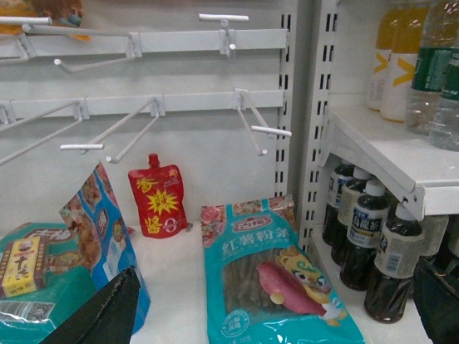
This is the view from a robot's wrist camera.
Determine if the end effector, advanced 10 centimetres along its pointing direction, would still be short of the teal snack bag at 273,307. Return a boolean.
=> true
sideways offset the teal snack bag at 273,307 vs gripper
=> right 3.7 centimetres
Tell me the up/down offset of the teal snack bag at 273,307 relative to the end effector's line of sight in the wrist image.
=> down 29.0 centimetres
